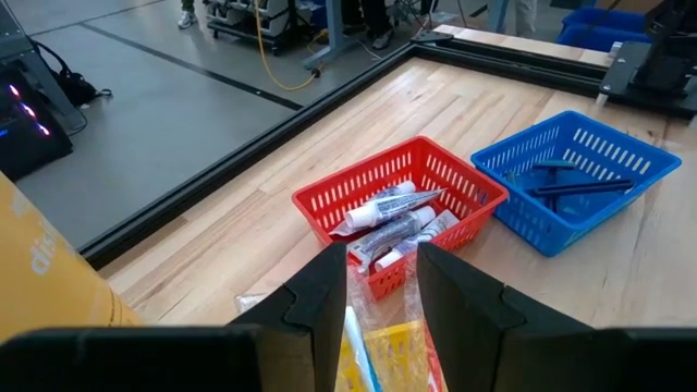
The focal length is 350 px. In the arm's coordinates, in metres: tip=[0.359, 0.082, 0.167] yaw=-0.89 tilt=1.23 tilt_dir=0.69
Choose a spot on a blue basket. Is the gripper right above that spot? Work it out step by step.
Blue basket: pixel (611, 157)
Spot straight below the gripper: below the image
Offset right in the image ≈ 0.247 m
Offset up in the image ≈ 0.225 m
Image right, in the arm's axes = (cos(yaw), sin(yaw)) = (cos(-0.89), sin(-0.89)) = (0.629, -0.777)
Image up, in the arm's axes = (-sin(yaw), cos(yaw)) = (0.777, 0.629)
Move = offset right × image right + offset up × image up = 0.247 × (0.629, -0.777) + 0.225 × (0.777, 0.629) = (0.330, -0.050) m
Goal = tip + move = (0.359, 0.082) + (0.330, -0.050) = (0.689, 0.032) m
Distance to move = √(0.330² + (-0.050)²) = 0.334 m
Lined up (within 0.02 m)? 0.334 ≥ 0.02, so no
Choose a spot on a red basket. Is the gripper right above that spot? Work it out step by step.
Red basket: pixel (417, 161)
Spot straight below the gripper: below the image
Offset right in the image ≈ 0.054 m
Offset up in the image ≈ 0.228 m
Image right, in the arm's axes = (cos(yaw), sin(yaw)) = (cos(-0.89), sin(-0.89)) = (0.629, -0.777)
Image up, in the arm's axes = (-sin(yaw), cos(yaw)) = (0.777, 0.629)
Move = offset right × image right + offset up × image up = 0.054 × (0.629, -0.777) + 0.228 × (0.777, 0.629) = (0.211, 0.101) m
Goal = tip + move = (0.359, 0.082) + (0.211, 0.101) = (0.570, 0.183) m
Distance to move = √(0.211² + 0.101²) = 0.234 m
Lined up (within 0.02 m)? 0.234 ≥ 0.02, so no
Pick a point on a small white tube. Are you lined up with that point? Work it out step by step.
Small white tube: pixel (383, 208)
Spot straight below the gripper: below the image
Offset right in the image ≈ 0.016 m
Offset up in the image ≈ 0.174 m
Image right, in the arm's axes = (cos(yaw), sin(yaw)) = (cos(-0.89), sin(-0.89)) = (0.629, -0.777)
Image up, in the arm's axes = (-sin(yaw), cos(yaw)) = (0.777, 0.629)
Move = offset right × image right + offset up × image up = 0.016 × (0.629, -0.777) + 0.174 × (0.777, 0.629) = (0.145, 0.097) m
Goal = tip + move = (0.359, 0.082) + (0.145, 0.097) = (0.504, 0.179) m
Distance to move = √(0.145² + 0.097²) = 0.174 m
Lined up (within 0.02 m)? 0.174 ≥ 0.02, so no
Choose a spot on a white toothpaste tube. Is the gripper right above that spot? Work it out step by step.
White toothpaste tube: pixel (388, 260)
Spot straight below the gripper: below the image
Offset right in the image ≈ 0.016 m
Offset up in the image ≈ 0.115 m
Image right, in the arm's axes = (cos(yaw), sin(yaw)) = (cos(-0.89), sin(-0.89)) = (0.629, -0.777)
Image up, in the arm's axes = (-sin(yaw), cos(yaw)) = (0.777, 0.629)
Move = offset right × image right + offset up × image up = 0.016 × (0.629, -0.777) + 0.115 × (0.777, 0.629) = (0.099, 0.060) m
Goal = tip + move = (0.359, 0.082) + (0.099, 0.060) = (0.458, 0.142) m
Distance to move = √(0.099² + 0.060²) = 0.116 m
Lined up (within 0.02 m)? 0.116 ≥ 0.02, so no
